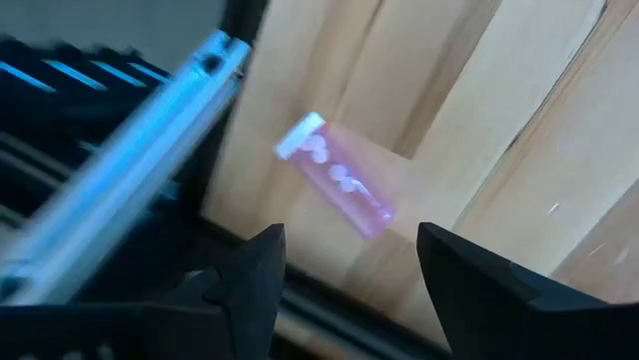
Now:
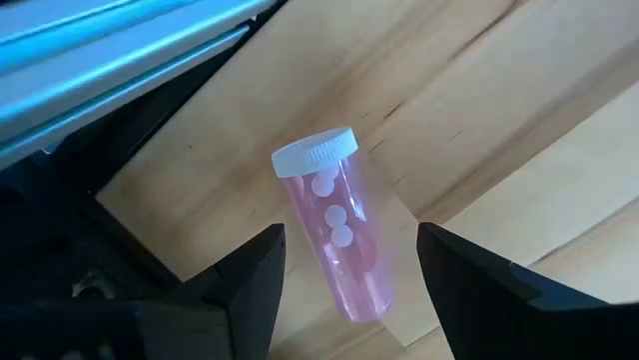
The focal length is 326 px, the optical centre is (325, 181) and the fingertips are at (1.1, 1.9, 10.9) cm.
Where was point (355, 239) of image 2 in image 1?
[356, 183]
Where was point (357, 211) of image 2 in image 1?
[350, 163]
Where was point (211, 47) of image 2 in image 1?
[215, 108]
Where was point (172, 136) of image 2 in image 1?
[231, 162]
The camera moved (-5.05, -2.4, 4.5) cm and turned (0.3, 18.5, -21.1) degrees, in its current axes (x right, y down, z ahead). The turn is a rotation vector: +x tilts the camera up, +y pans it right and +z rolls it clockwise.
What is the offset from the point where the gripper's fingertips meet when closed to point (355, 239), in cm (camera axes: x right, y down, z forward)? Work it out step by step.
Same point in image 1: (356, 183)
Lens distortion: small
Without the rotation = (356, 183) rotated by (-0.3, -18.5, 21.1) degrees = (249, 176)
Shift in x = 249 - 355 = -106 px
Pixels from centre = 249 - 325 = -76 px
Depth = (focal length * move right - pixels from centre * move ahead) / shift = (326 * (-5.05) - (-76) * 4.5) / (-106) = (-1646.3 - (-342)) / (-106) = -1304.3 / (-106) = 12.3 cm
Right of the camera = (x - centre x) * depth / focal length = (355 - 325) * 12.3 / 326 = 1.1 cm
Down from the camera = (y - centre y) * depth / focal length = (239 - 181) * 12.3 / 326 = 2.2 cm
From the fingertips = (right, down, depth) - fingertips = (1.1, 2.2, 12.3) - (1.1, 1.9, 10.9) = (0.0, 0.3, 1.4) cm
Would the fingertips close on that exact spot? maybe
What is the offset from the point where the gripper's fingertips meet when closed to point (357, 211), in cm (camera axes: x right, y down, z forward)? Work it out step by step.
Same point in image 1: (350, 163)
Lens distortion: small
Without the rotation = (350, 163) rotated by (-0.3, -18.5, 21.1) degrees = (250, 155)
Shift in x = 250 - 357 = -107 px
Pixels from centre = 250 - 325 = -75 px
Depth = (focal length * move right - pixels from centre * move ahead) / shift = (326 * (-5.05) - (-75) * 4.5) / (-107) = (-1646.3 - (-337.5)) / (-107) = -1308.8 / (-107) = 12.2 cm
Right of the camera = (x - centre x) * depth / focal length = (357 - 325) * 12.2 / 326 = 1.2 cm
Down from the camera = (y - centre y) * depth / focal length = (211 - 181) * 12.2 / 326 = 1.1 cm
From the fingertips = (right, down, depth) - fingertips = (1.2, 1.1, 12.2) - (1.1, 1.9, 10.9) = (0.1, -0.8, 1.3) cm
Would the fingertips close on that exact spot? maybe
